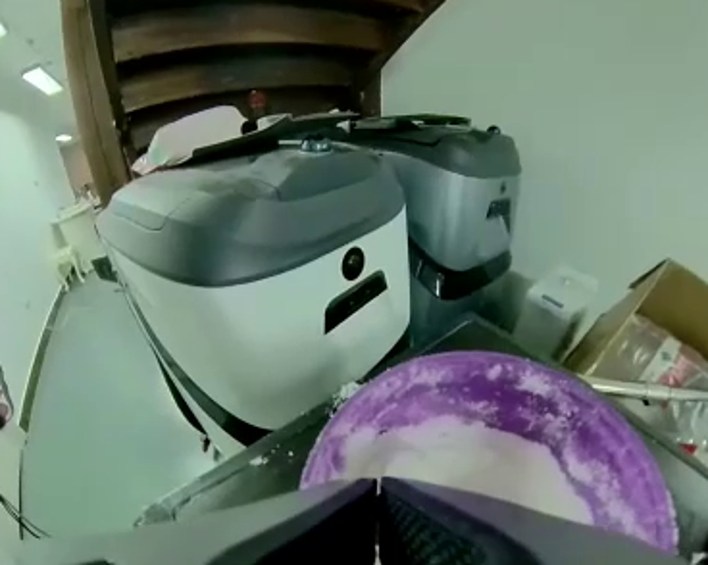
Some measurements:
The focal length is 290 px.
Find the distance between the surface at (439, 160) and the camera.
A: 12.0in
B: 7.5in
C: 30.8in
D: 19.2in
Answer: C
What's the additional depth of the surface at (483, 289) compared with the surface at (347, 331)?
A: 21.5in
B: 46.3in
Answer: A
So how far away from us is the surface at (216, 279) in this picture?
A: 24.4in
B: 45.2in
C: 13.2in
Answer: C
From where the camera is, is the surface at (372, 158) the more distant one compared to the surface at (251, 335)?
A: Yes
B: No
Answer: A
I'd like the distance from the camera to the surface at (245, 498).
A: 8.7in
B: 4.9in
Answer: A
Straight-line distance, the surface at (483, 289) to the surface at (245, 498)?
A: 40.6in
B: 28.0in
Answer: A
